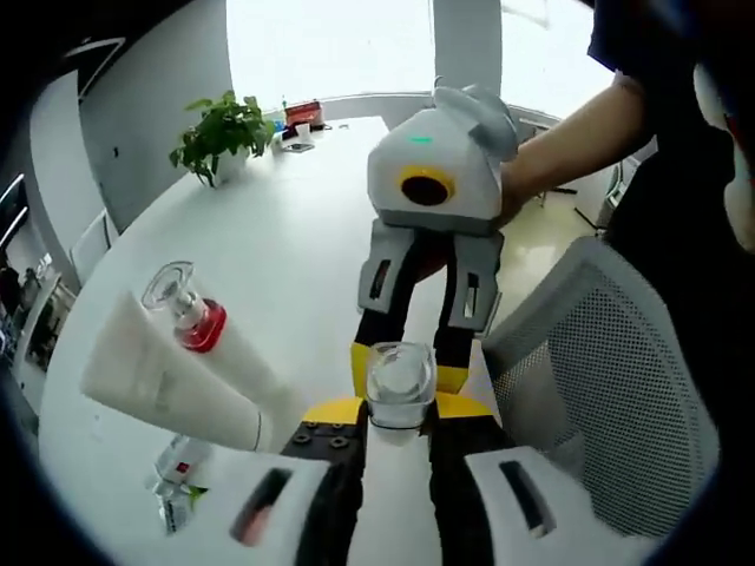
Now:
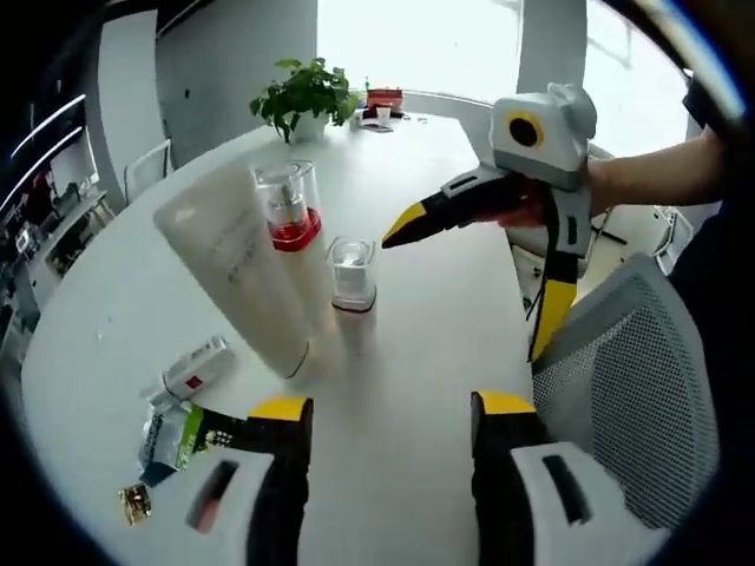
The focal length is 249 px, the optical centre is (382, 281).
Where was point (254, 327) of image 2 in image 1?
[199, 429]
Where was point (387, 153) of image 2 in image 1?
[309, 175]
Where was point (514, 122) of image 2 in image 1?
moved
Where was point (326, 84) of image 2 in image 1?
[238, 118]
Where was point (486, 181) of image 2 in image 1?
moved
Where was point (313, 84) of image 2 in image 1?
[224, 121]
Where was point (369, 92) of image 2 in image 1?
[287, 111]
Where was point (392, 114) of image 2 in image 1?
[312, 128]
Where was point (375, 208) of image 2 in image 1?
[302, 243]
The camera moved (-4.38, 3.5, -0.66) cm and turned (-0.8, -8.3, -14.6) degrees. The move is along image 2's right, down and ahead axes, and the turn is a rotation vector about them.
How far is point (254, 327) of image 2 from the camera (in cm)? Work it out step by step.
Match in image 1: (199, 429)
Lens distortion: too large to triangulate
Depth ≈ 12.7 cm
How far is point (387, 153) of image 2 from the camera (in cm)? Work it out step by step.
Match in image 1: (309, 175)
Lens distortion: too large to triangulate
Depth ≈ 66.1 cm
